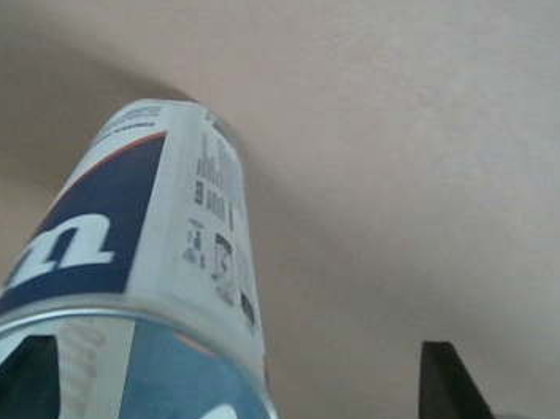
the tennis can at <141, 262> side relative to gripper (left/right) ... Left
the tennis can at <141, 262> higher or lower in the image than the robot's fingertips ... Higher
